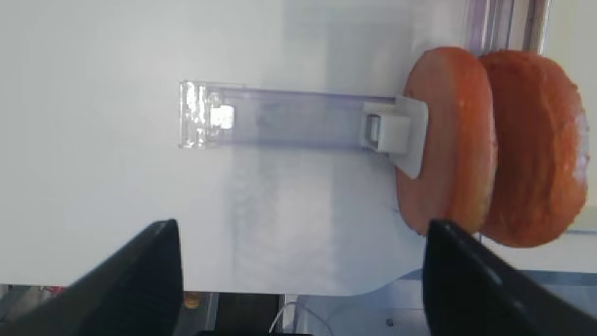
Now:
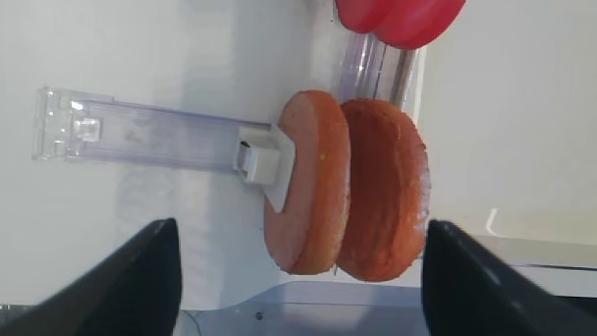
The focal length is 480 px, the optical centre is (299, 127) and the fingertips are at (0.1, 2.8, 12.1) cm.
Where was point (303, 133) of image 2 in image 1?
[436, 88]
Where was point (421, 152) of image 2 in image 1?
[573, 93]
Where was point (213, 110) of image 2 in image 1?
[337, 88]
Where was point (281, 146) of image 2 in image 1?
[410, 113]
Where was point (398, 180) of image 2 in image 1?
[549, 125]
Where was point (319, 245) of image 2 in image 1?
[467, 200]
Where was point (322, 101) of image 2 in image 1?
[454, 52]
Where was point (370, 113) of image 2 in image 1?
[507, 63]
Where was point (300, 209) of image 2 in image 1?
[440, 169]
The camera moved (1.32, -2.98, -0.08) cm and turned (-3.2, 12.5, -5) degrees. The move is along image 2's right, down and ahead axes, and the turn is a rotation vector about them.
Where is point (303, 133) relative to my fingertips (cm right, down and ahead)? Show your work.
In image 1: (436, 88)
Lens distortion: small
With the camera's turn undone = (436, 88) rotated by (3.2, -12.5, 5) degrees = (332, 70)
Disparity in y = 70 - 133 = -63 px
Pixels from centre = 70 - 127 = -57 px
Depth = (focal length * move down - pixels from centre * move ahead) / disparity = (480 * (-2.98) - (-57) * (-0.08)) / (-63) = (-1430.4 - 4.56) / (-63) = -1434.96 / (-63) = 22.8 cm
Right of the camera = (x - centre x) * depth / focal length = (303 - 299) * 22.8 / 480 = 0.2 cm
Down from the camera = (y - centre y) * depth / focal length = (133 - 127) * 22.8 / 480 = 0.3 cm
Offset = (right, down, depth) - fingertips = (0.2, 0.3, 22.8) - (0.1, 2.8, 12.1) = (0.1, -2.5, 10.7) cm
Would the fingertips close on that exact spot? no
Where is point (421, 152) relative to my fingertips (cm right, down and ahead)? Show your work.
In image 1: (573, 93)
Lens distortion: small
With the camera's turn undone = (573, 93) rotated by (3.2, -12.5, 5) degrees = (451, 88)
Disparity in y = 88 - 152 = -64 px
Pixels from centre = 88 - 127 = -39 px
Depth = (focal length * move down - pixels from centre * move ahead) / disparity = (480 * (-2.98) - (-39) * (-0.08)) / (-64) = (-1430.4 - 3.12) / (-64) = -1433.52 / (-64) = 22.4 cm
Right of the camera = (x - centre x) * depth / focal length = (421 - 299) * 22.4 / 480 = 5.7 cm
Down from the camera = (y - centre y) * depth / focal length = (152 - 127) * 22.4 / 480 = 1.2 cm
Offset = (right, down, depth) - fingertips = (5.7, 1.2, 22.4) - (0.1, 2.8, 12.1) = (5.6, -1.6, 10.3) cm
Would the fingertips close on that exact spot? no
